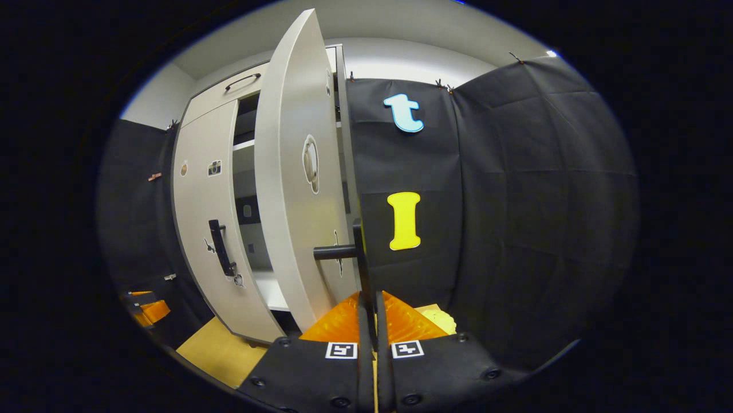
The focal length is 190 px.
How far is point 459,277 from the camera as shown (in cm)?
86.4

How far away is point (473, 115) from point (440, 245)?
0.833 m

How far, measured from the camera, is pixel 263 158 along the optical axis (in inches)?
2.97

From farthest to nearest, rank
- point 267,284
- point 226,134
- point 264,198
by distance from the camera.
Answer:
point 267,284, point 226,134, point 264,198

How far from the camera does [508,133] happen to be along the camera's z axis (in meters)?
0.584

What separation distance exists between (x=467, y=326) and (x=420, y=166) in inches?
43.24

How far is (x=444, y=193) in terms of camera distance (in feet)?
2.768

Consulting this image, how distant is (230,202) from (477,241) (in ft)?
3.317

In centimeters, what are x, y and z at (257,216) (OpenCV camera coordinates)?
(-43.1, 2.4, 62.7)

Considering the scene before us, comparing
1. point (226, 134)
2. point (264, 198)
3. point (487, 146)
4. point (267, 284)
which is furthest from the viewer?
point (487, 146)

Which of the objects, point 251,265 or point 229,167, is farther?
point 251,265

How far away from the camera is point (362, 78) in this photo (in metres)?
0.786

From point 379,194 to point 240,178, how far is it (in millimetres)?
619

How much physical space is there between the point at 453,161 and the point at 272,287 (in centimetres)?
101.3

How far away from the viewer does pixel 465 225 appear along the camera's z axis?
33.29 inches

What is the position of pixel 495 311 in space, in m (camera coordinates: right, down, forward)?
(0.675, 0.601, 0.638)

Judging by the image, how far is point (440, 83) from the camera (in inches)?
32.96

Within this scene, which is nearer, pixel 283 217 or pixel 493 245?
pixel 283 217

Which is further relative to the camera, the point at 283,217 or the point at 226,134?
the point at 226,134

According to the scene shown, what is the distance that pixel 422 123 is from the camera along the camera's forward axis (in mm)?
825

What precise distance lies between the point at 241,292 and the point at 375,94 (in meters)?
1.121

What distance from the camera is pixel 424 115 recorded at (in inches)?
32.48

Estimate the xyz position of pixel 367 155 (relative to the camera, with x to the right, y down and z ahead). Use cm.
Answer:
(0.2, -28.9, 80.7)
